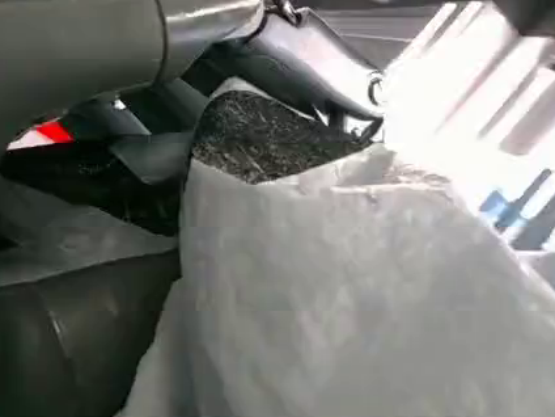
Q1. Depth of the spot at pixel 450,99 from the viewer in cm?
A1. The spot at pixel 450,99 sits 345 cm from the camera.

Q2. From this vantage point, how far off is the spot at pixel 496,117 in cm?
A2. From the lens, the spot at pixel 496,117 is about 321 cm away.

Q3. Find the depth of the spot at pixel 494,34. Answer in cm.
A3. Measured from the camera, the spot at pixel 494,34 is 330 cm away.

